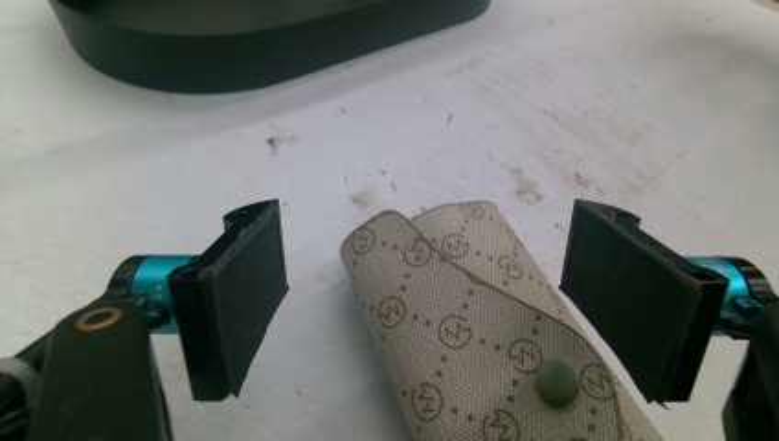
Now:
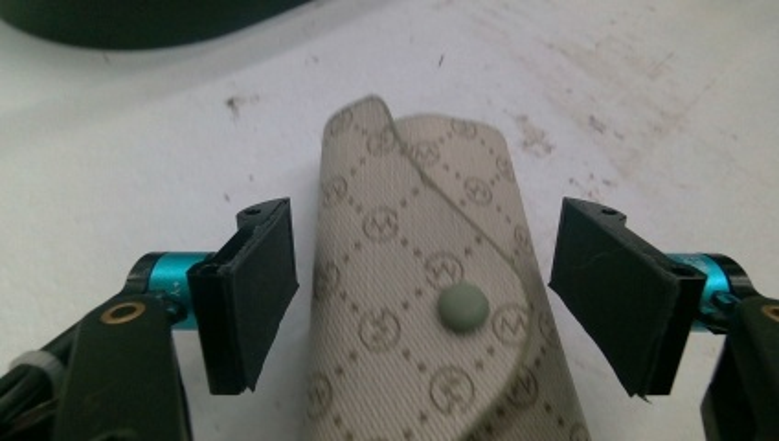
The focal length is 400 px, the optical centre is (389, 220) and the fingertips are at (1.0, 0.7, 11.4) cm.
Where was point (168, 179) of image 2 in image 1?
[215, 200]
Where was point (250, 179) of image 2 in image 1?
[285, 204]
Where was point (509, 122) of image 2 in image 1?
[506, 173]
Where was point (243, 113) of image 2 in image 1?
[281, 150]
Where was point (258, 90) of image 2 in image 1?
[294, 133]
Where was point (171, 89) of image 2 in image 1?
[222, 127]
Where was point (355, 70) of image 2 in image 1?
[377, 122]
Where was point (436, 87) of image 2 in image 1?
[444, 140]
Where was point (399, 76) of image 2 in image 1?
[414, 129]
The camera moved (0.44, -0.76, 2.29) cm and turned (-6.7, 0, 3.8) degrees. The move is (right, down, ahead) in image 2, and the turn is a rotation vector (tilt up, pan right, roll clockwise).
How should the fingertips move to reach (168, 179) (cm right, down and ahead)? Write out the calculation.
Same point in image 1: (215, 200)
Lens distortion: small
With the camera's turn undone = (215, 200) rotated by (6.7, 0, -3.8) degrees = (211, 164)
Disparity in x = 211 - 168 = 43 px
Pixels from centre = 211 - 389 = -178 px
Depth = (focal length * move right - pixels from centre * move ahead) / disparity = (400 * 0.44 - (-178) * 2.29) / 43 = (176 - (-407.62)) / 43 = 583.62 / 43 = 13.6 cm
Right of the camera = (x - centre x) * depth / focal length = (168 - 389) * 13.6 / 400 = -7.5 cm
Down from the camera = (y - centre y) * depth / focal length = (179 - 220) * 13.6 / 400 = -1.4 cm
From the fingertips = (right, down, depth) - fingertips = (-7.5, -1.4, 13.6) - (1.0, 0.7, 11.4) = (-8.5, -2.1, 2.2) cm
If I closed now, would that point be between the fingertips? no
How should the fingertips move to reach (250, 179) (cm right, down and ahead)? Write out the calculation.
Same point in image 1: (285, 204)
Lens distortion: small
With the camera's turn undone = (285, 204) rotated by (6.7, 0, -3.8) degrees = (281, 164)
Disparity in x = 281 - 250 = 31 px
Pixels from centre = 281 - 389 = -108 px
Depth = (focal length * move right - pixels from centre * move ahead) / disparity = (400 * 0.44 - (-108) * 2.29) / 31 = (176 - (-247.32)) / 31 = 423.32 / 31 = 13.7 cm
Right of the camera = (x - centre x) * depth / focal length = (250 - 389) * 13.7 / 400 = -4.8 cm
Down from the camera = (y - centre y) * depth / focal length = (179 - 220) * 13.7 / 400 = -1.4 cm
From the fingertips = (right, down, depth) - fingertips = (-4.8, -1.4, 13.7) - (1.0, 0.7, 11.4) = (-5.8, -2.1, 2.3) cm
If I closed now, would that point be between the fingertips? no
